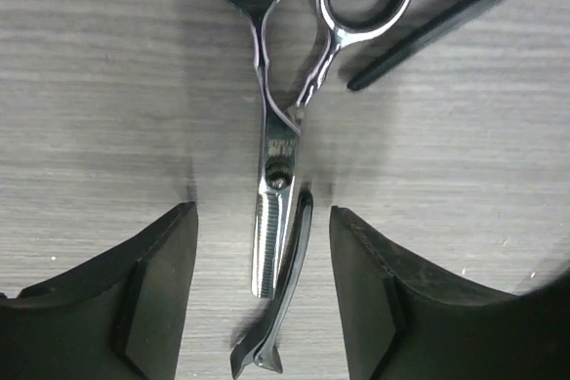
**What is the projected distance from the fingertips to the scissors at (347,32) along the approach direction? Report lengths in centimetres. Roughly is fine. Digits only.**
2

